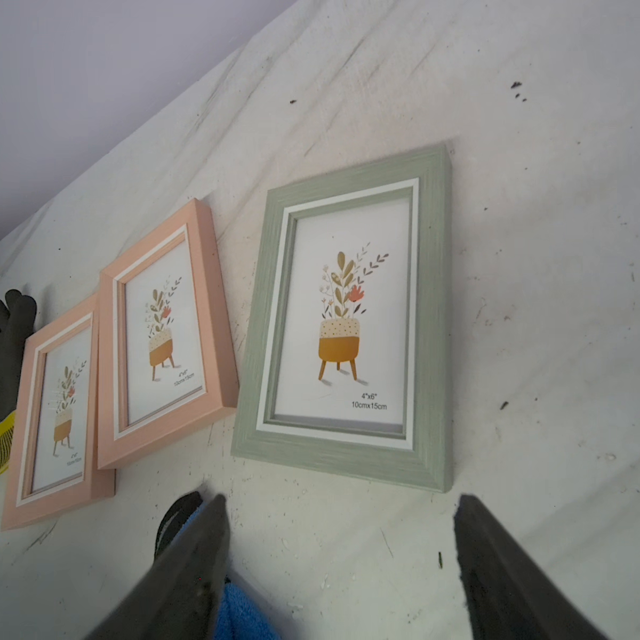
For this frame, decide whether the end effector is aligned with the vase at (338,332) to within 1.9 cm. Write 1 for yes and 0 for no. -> 0
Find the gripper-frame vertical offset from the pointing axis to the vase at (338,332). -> It's 0.036 m down.
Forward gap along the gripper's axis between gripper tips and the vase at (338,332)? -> That'd be 0.162 m.
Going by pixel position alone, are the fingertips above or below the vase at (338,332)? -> In the camera image, the fingertips are below the vase at (338,332).
